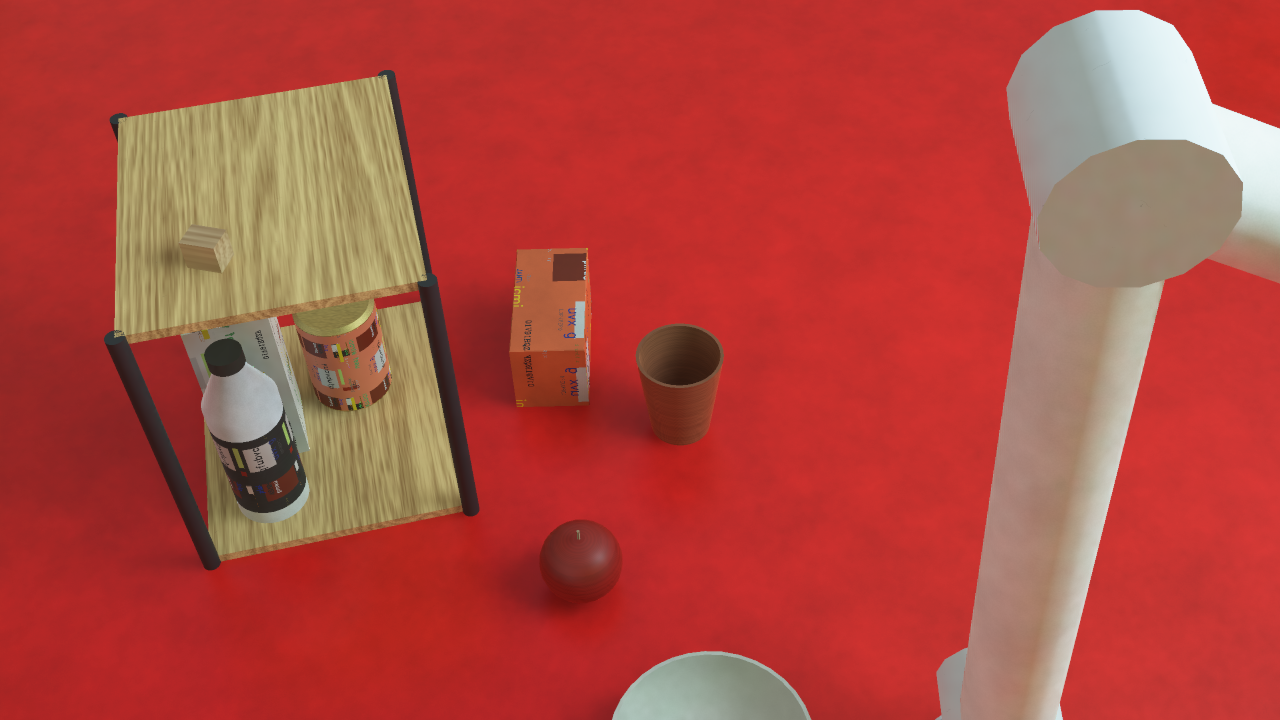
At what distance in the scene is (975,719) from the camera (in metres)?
0.96

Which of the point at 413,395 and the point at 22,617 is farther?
the point at 413,395

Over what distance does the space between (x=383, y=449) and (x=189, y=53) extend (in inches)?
28.41

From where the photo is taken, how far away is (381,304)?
1.45 metres

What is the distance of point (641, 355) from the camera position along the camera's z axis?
1278 millimetres

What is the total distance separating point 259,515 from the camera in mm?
1249

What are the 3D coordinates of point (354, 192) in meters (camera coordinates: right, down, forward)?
(-0.227, -0.133, 1.135)

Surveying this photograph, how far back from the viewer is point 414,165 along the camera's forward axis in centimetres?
160.3

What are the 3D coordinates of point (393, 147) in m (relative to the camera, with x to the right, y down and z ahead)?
(-0.203, -0.175, 1.172)

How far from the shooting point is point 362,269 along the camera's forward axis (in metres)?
1.07

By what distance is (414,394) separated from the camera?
4.448 feet

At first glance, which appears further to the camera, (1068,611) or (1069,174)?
(1068,611)

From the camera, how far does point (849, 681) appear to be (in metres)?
1.14

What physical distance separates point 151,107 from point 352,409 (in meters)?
0.58

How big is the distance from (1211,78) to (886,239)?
0.49 m

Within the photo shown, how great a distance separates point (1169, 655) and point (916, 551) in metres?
0.22

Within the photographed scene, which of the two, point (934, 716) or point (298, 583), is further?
point (298, 583)

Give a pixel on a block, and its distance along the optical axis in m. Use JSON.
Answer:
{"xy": [206, 248], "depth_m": 1.058}

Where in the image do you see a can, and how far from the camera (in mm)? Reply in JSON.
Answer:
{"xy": [345, 354], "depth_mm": 1284}
